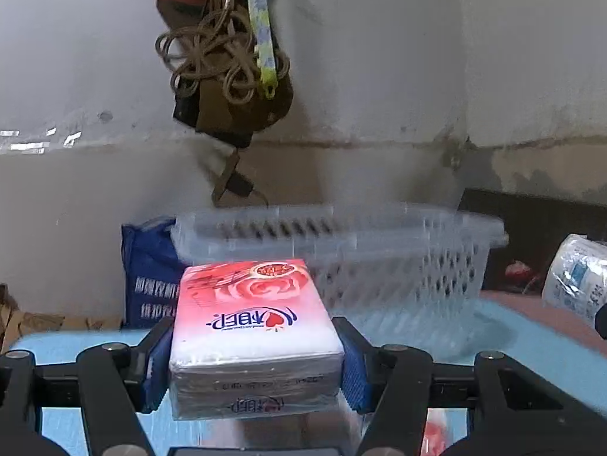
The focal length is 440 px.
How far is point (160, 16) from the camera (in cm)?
109.0
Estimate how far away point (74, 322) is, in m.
1.106
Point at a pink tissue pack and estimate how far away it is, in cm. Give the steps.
Location: (255, 336)
Edge pixels: (172, 343), (337, 333)
Span in the image = √((337 − 172)² + (343 − 333)²) = 165 px
True span ≈ 4.8 cm
Distance from the camera = focal length × true span ÷ span in the image = 440 × 4.8 ÷ 165 = 12.8 cm
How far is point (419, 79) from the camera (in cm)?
136.0
